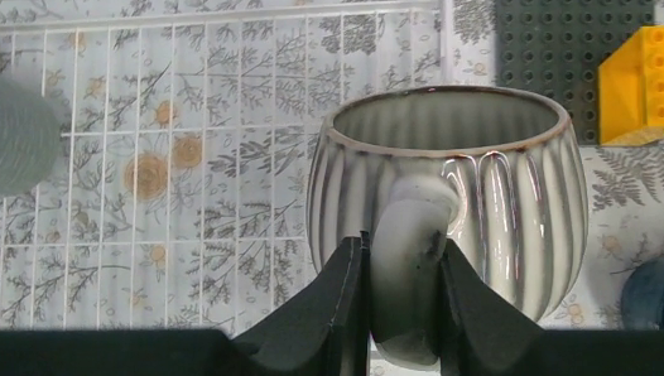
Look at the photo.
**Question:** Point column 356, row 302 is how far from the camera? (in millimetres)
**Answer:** 107 mm

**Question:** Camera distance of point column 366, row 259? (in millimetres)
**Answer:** 133 mm

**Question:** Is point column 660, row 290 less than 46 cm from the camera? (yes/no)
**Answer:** yes

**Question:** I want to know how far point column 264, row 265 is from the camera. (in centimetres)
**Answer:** 46.0 cm

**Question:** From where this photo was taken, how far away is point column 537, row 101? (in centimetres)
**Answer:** 19.2 cm

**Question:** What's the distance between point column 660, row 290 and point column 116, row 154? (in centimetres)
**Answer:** 43.6 cm

